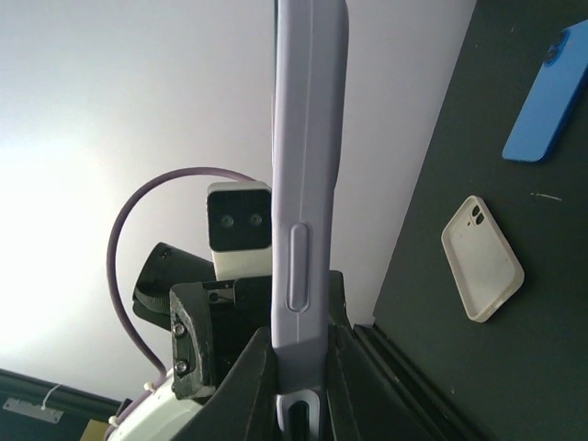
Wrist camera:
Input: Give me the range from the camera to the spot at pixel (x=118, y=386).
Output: 678 mm.
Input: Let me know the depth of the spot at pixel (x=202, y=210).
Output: 668 mm.
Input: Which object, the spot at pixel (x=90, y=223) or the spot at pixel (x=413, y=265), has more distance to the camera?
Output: The spot at pixel (x=90, y=223).
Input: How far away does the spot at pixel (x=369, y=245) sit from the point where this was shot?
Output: 721 mm.
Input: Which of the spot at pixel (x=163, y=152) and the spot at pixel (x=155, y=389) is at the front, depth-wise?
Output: The spot at pixel (x=155, y=389).
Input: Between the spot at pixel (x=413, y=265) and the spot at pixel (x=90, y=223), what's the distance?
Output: 571 mm.
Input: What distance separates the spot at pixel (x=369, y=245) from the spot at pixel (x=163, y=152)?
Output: 434 mm.
